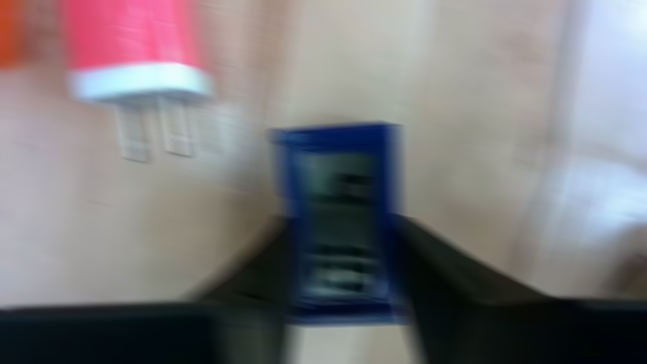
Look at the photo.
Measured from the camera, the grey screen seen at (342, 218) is 10.4cm away.
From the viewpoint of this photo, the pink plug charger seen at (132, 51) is 8.5cm away.
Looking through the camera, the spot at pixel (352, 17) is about 11.6cm away.
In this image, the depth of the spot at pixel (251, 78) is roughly 11.8cm.
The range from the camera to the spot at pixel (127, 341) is 3.5cm.
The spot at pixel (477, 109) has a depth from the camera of 12.4cm.
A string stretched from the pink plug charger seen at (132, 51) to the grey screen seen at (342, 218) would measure 7.4cm.
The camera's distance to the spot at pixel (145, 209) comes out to 12.3cm.
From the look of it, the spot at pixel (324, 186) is 10.4cm from the camera.
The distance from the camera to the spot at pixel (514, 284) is 6.3cm.
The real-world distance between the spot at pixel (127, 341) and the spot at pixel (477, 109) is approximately 12.7cm.
